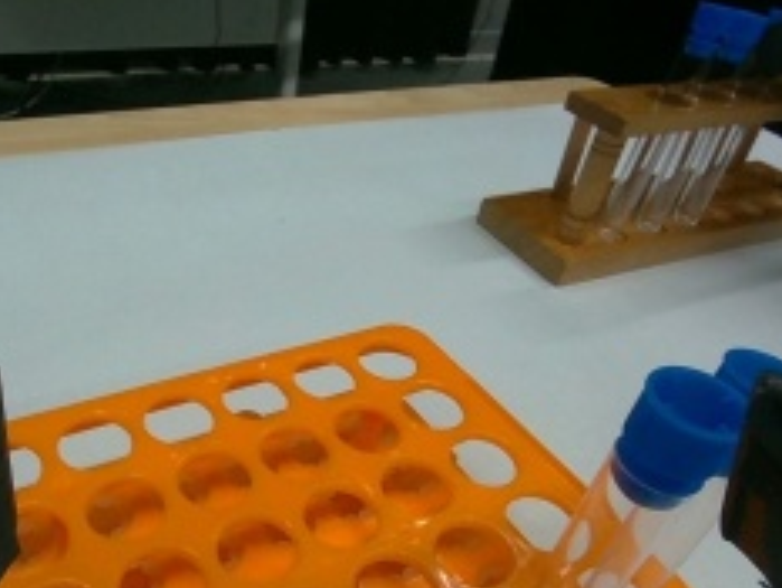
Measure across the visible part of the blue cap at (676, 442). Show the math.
Physical size: about 2.3 cm
Opposite edges: (650, 505), (706, 375)
Size in pixels = sqrt((706 - 650)^2 + (505 - 375)^2) = 142 px
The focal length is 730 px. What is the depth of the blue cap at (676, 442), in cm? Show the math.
Distance from the camera = focal length * physical size / size in pixels = 730 * 2.3 / 142 = 11.8 cm
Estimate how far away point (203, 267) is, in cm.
33.9
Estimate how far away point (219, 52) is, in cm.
221.6
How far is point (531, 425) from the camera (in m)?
0.281
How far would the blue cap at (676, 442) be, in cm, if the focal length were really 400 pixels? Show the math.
Distance from the camera = focal length * physical size / size in pixels = 400 * 2.3 / 142 = 6.5 cm
